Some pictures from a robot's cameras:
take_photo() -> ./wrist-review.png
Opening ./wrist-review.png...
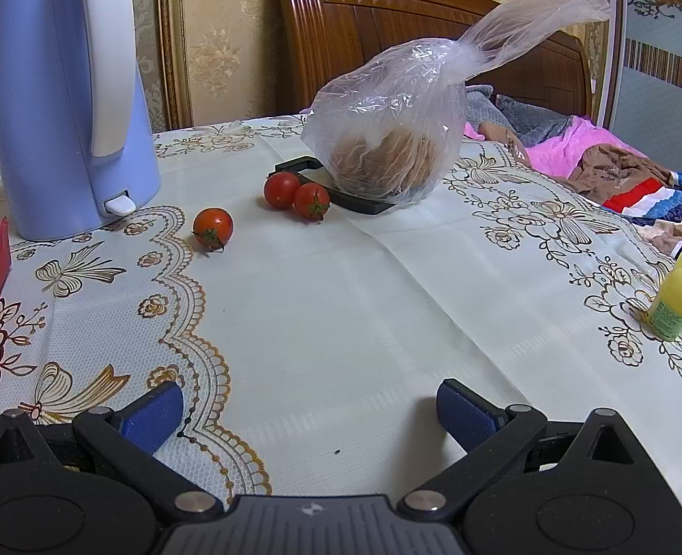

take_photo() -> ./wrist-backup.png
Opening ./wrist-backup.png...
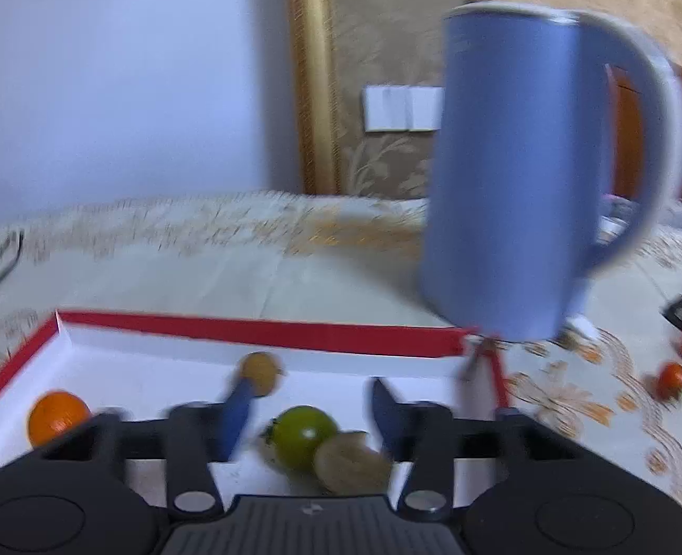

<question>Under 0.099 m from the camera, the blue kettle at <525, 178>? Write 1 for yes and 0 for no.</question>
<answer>0</answer>
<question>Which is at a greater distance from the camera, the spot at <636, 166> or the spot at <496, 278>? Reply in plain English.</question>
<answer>The spot at <636, 166> sits farther back.</answer>
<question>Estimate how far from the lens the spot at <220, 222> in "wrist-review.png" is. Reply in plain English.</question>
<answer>That's 0.235 m.</answer>
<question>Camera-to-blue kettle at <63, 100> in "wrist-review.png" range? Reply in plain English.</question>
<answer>It's about 0.204 m away.</answer>
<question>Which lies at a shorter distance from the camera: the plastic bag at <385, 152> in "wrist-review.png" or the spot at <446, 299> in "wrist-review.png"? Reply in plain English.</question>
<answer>The spot at <446, 299> in "wrist-review.png" sits closer.</answer>
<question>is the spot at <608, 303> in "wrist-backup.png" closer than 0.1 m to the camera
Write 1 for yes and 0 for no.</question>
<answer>0</answer>
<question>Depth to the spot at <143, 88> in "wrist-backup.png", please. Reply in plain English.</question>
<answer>The camera is 0.718 m from the spot at <143, 88> in "wrist-backup.png".</answer>
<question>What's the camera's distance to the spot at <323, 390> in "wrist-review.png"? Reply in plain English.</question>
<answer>The camera is 0.158 m from the spot at <323, 390> in "wrist-review.png".</answer>
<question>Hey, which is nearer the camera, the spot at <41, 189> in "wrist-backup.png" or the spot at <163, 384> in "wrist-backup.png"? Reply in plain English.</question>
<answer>Looks like the spot at <163, 384> in "wrist-backup.png".</answer>
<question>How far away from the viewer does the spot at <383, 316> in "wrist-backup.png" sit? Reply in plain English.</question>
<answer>About 0.299 m from the camera.</answer>
